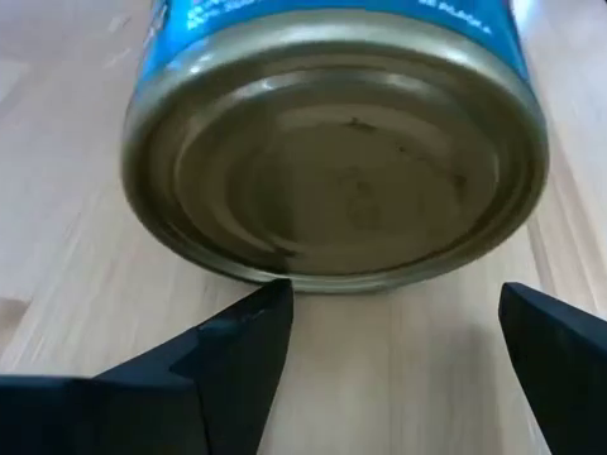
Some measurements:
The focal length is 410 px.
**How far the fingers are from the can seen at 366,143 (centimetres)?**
The gap is 5.3 centimetres.

